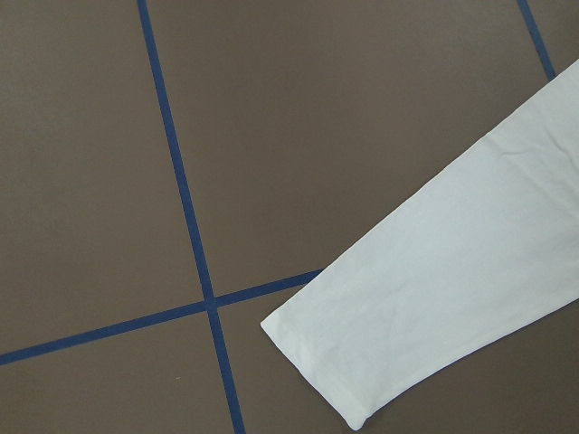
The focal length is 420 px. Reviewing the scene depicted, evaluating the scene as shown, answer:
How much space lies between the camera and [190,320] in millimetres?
412

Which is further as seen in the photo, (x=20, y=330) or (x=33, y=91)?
(x=33, y=91)

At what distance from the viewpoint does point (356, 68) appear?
0.447 meters

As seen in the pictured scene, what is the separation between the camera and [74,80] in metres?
0.454

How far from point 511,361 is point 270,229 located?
26.2 centimetres

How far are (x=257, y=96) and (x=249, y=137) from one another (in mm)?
46

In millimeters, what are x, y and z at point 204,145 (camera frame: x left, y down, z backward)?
(89, -78, -439)

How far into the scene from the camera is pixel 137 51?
0.457 metres

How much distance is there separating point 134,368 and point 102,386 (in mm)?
34

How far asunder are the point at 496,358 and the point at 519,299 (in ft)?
0.199

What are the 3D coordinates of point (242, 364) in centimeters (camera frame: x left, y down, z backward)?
(4.5, 13.9, -40.4)

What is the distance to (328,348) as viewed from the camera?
0.402m

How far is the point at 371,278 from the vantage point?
411mm

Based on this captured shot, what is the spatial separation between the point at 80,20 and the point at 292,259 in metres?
0.354

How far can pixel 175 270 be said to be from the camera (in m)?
0.419

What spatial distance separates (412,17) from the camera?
45.4cm

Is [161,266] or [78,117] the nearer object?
[161,266]

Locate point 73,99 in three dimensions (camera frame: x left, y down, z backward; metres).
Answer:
(0.232, -0.128, -0.451)

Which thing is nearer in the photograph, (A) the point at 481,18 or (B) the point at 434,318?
(B) the point at 434,318

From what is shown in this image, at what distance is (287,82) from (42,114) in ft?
0.867

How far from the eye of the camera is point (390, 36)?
45.1 centimetres
